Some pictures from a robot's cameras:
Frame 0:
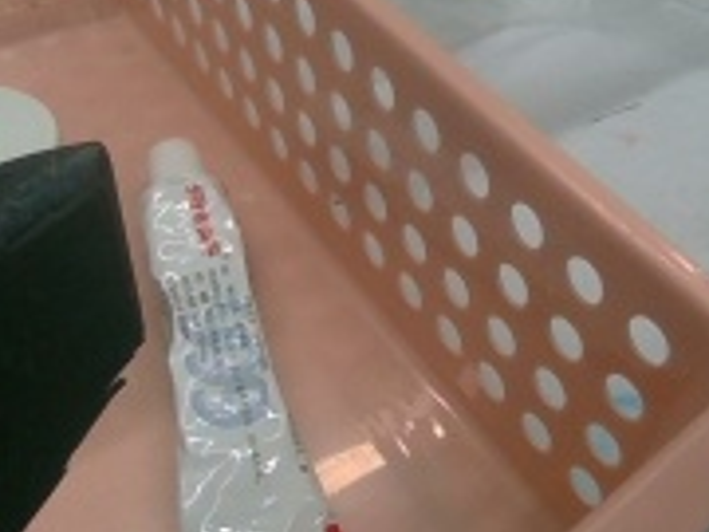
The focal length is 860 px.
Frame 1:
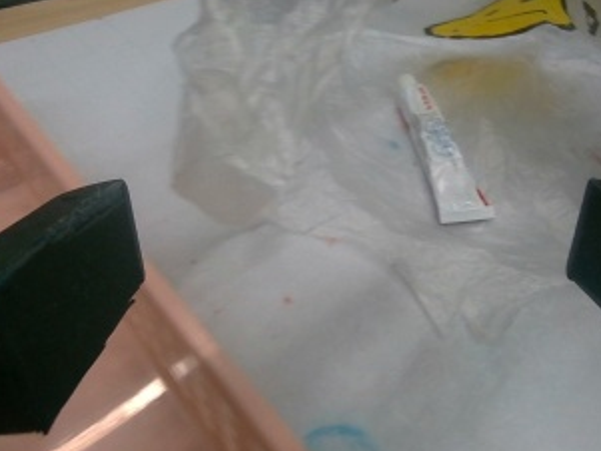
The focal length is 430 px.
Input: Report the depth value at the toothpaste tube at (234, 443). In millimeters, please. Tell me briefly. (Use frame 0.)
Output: 185 millimetres or so.
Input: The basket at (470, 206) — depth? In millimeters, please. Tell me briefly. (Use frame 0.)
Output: Maybe 160 millimetres.
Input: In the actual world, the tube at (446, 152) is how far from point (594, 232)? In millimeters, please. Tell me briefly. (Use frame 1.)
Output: Roughly 206 millimetres in a straight line.
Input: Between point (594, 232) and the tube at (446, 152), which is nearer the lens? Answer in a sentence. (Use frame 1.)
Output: That's point (594, 232).
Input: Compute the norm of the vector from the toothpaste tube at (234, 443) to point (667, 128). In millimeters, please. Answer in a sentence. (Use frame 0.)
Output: It's about 170 millimetres.
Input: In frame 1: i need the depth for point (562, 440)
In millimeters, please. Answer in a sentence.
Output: Its depth is about 177 millimetres.
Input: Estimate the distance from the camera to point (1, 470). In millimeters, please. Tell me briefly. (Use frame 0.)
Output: Roughly 71 millimetres from the viewpoint.
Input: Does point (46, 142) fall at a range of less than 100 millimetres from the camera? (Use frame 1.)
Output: no
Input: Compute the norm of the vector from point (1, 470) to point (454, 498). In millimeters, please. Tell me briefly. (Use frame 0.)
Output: 130 millimetres or so.
